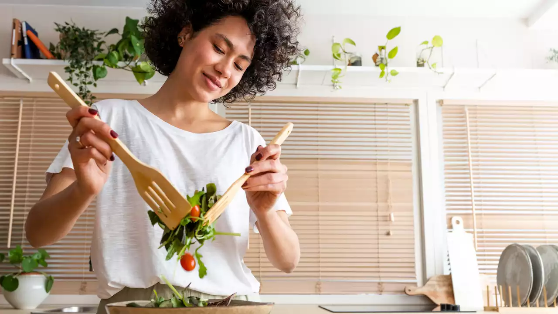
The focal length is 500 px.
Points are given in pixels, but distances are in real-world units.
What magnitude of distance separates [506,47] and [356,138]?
3.23 feet

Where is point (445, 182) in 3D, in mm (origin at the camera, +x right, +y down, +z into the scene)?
(856, 129, 2598)

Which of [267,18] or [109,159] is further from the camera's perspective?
[267,18]

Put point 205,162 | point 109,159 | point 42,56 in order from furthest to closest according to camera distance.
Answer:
point 42,56 > point 205,162 > point 109,159

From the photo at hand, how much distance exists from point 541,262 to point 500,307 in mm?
258

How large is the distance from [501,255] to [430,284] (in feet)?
1.16

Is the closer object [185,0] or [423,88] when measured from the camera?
[185,0]

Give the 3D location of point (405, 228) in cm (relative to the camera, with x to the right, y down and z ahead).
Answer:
(64, 36, 254)

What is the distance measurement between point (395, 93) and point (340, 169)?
503mm

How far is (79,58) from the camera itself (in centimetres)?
233

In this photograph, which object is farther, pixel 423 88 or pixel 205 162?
pixel 423 88

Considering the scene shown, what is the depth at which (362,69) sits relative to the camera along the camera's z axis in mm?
2402

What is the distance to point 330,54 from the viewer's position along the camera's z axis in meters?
2.67

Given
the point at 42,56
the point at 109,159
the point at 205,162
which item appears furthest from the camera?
the point at 42,56

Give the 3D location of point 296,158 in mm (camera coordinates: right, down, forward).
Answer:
(88, 8, 2564)

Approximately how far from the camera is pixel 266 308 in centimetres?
49

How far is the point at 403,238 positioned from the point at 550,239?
759mm

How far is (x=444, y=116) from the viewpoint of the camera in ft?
8.73

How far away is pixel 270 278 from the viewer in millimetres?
2459

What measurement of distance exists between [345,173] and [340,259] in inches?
16.9

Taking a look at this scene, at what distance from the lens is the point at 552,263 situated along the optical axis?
2146 millimetres

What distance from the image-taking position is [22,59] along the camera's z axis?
2326 millimetres

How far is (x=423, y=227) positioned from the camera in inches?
101
